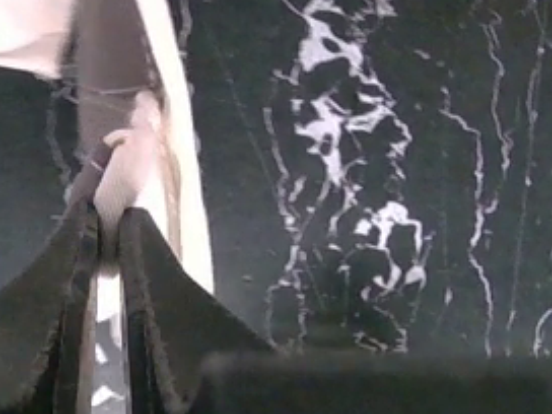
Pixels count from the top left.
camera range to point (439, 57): 362 mm
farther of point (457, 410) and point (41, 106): point (41, 106)
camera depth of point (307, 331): 374 mm
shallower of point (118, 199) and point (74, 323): point (74, 323)
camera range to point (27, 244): 327 mm
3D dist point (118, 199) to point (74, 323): 53 mm
